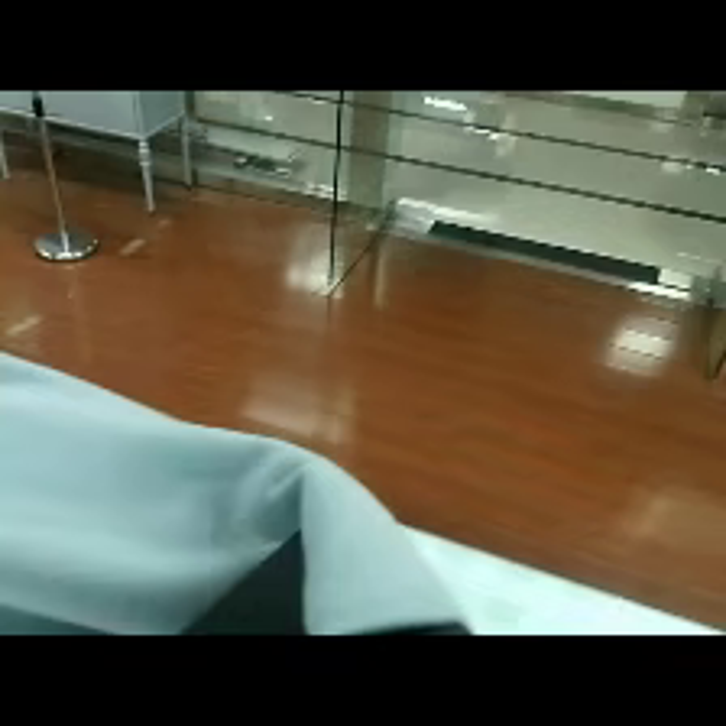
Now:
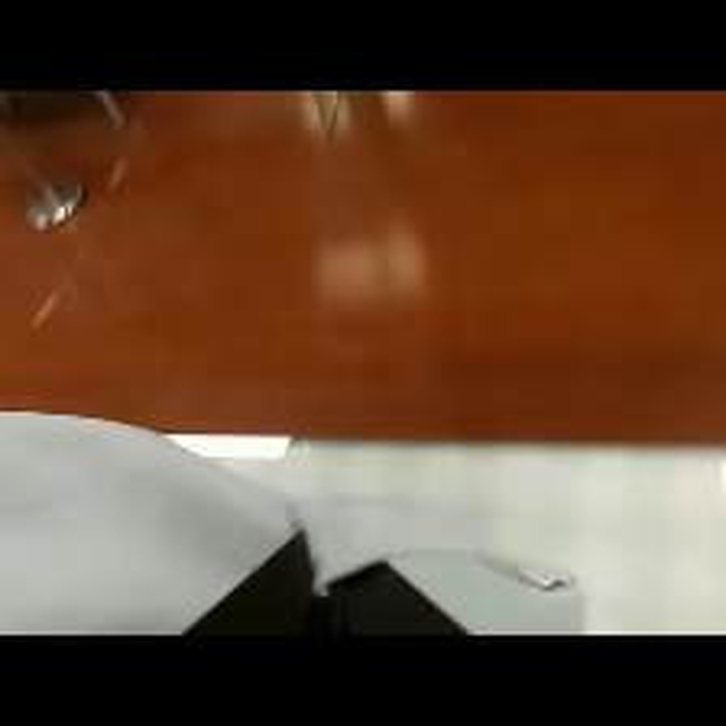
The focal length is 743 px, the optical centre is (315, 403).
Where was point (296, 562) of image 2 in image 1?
on the gripper
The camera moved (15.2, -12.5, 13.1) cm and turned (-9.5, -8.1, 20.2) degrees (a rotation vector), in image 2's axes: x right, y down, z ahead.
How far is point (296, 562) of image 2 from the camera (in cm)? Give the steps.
Match in image 1: it moves with the camera, so can't triangulate
Depth ≈ 16.9 cm
